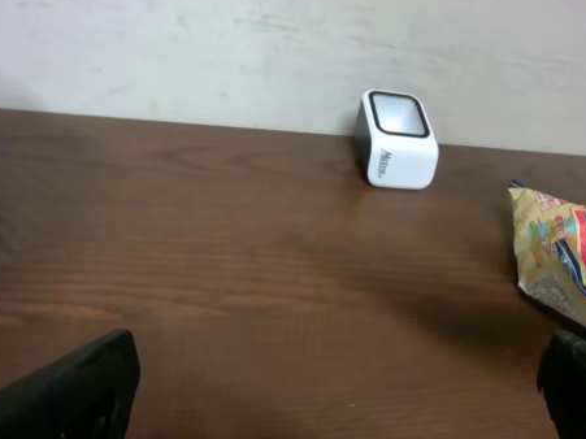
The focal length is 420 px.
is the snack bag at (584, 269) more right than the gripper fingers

Yep.

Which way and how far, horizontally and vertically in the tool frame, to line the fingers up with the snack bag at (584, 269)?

Right: 205 mm and down: 128 mm.

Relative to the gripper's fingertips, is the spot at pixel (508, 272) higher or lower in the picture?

Higher.

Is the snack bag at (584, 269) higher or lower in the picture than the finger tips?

Higher.

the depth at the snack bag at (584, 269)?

349 mm.

